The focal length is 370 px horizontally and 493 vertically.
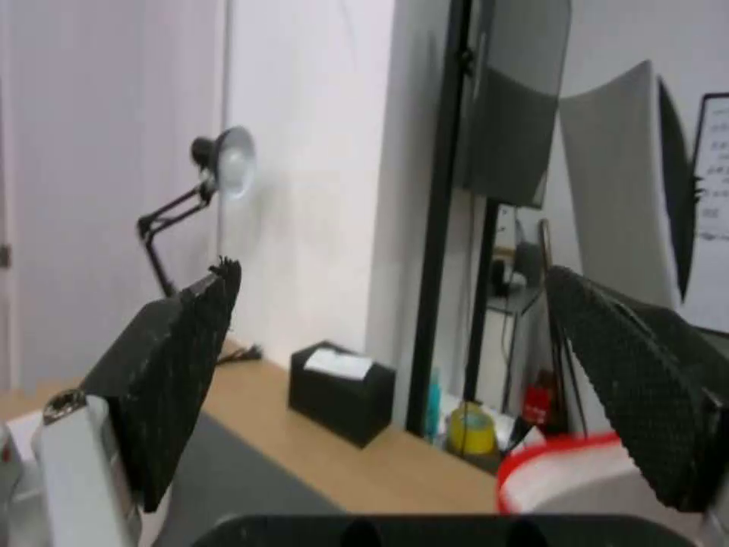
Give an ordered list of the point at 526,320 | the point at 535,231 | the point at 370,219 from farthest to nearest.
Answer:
the point at 535,231, the point at 526,320, the point at 370,219

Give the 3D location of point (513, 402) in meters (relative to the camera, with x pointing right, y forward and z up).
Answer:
(0.852, 2.089, -0.553)

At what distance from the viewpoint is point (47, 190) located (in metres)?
0.927

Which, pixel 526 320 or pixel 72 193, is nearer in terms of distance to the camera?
pixel 72 193

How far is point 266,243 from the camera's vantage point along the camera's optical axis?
1.005m

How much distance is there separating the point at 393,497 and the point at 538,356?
8.022 ft

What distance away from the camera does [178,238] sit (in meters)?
1.100

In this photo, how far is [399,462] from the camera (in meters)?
0.702

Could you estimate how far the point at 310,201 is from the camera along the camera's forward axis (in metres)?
0.916

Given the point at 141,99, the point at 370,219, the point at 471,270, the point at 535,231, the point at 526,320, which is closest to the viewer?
the point at 370,219

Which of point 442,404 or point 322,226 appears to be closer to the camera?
point 322,226

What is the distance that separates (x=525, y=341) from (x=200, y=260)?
1779 mm

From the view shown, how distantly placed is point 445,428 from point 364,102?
0.700 meters

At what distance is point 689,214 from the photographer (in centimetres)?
137.5

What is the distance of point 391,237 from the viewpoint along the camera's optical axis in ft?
2.892

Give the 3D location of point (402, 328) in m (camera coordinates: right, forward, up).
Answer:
(0.102, 0.986, -0.112)

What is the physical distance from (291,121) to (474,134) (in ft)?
1.476

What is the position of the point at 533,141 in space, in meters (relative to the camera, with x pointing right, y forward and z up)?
(0.544, 1.177, 0.314)

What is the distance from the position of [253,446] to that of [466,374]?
982mm

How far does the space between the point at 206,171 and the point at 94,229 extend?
419 millimetres

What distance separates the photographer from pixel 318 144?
35.26 inches

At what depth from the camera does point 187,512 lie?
1.746 ft
